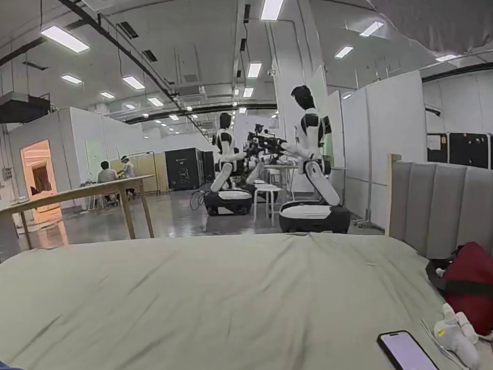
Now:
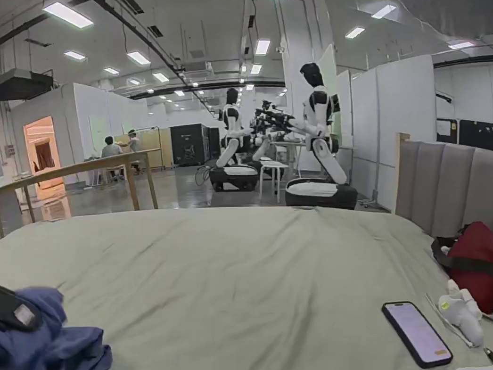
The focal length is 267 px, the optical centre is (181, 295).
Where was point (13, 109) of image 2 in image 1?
[11, 132]
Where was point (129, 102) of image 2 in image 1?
[125, 126]
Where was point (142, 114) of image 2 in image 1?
[137, 138]
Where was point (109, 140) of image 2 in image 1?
[105, 165]
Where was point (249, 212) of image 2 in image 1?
[243, 241]
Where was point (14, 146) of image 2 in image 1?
[12, 169]
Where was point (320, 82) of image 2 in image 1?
[311, 105]
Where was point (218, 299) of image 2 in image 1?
[214, 335]
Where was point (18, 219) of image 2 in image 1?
[15, 244]
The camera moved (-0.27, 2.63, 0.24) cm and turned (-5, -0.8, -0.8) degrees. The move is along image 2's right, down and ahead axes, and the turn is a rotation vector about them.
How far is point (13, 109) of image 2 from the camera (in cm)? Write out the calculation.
In image 1: (11, 132)
Lens distortion: too large to triangulate
Estimated depth ≈ 566.2 cm
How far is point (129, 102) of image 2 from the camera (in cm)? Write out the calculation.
In image 1: (125, 126)
Lens distortion: too large to triangulate
Estimated depth ≈ 672.5 cm
